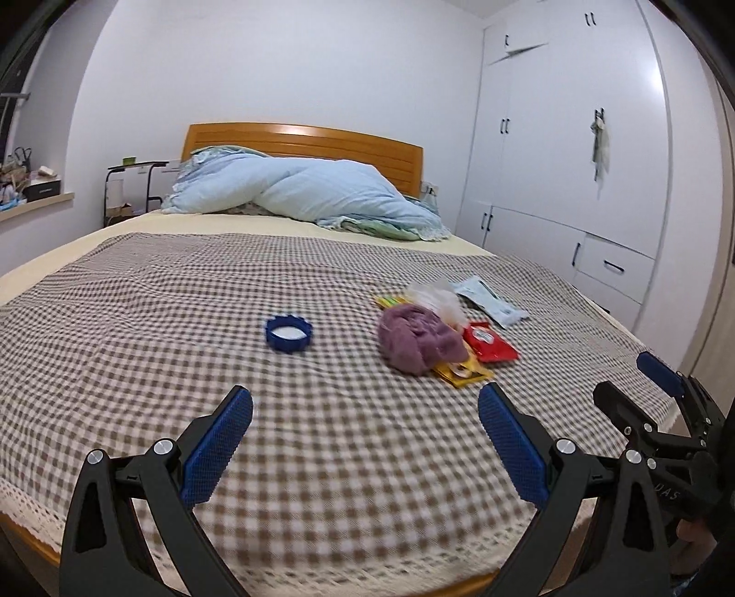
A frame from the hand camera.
- farther from viewpoint the spot at pixel 350,532 vs the spot at pixel 123,335: the spot at pixel 123,335
- farther from viewpoint the spot at pixel 264,174 vs the spot at pixel 437,480: the spot at pixel 264,174
- farther from viewpoint the spot at pixel 460,139 vs the spot at pixel 417,426: the spot at pixel 460,139
- distance from camera to the spot at pixel 238,146: 147.3 cm
